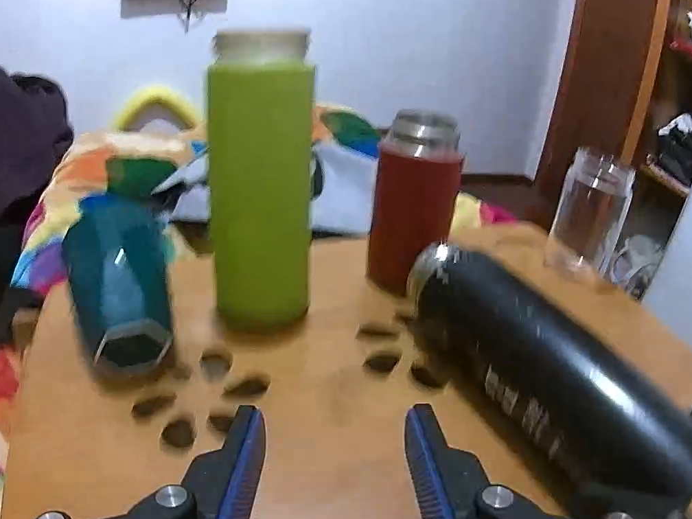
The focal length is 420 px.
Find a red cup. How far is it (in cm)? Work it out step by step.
Location: (417, 204)
Edges: (373, 199), (454, 209)
Size in the image = √((454 - 373)² + (209 - 199)²) = 82 px
Real size ≈ 5.8 cm
Distance = focal length × real size / size in the image = 420 × 5.8 / 82 = 29.7 cm
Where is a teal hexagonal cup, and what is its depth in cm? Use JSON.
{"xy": [119, 293], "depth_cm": 20.7}
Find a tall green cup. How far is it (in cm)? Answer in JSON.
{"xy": [259, 183], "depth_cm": 22.1}
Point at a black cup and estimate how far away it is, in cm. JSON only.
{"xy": [565, 375], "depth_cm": 17.7}
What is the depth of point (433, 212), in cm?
28.5
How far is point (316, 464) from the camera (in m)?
0.19
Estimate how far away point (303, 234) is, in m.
0.26
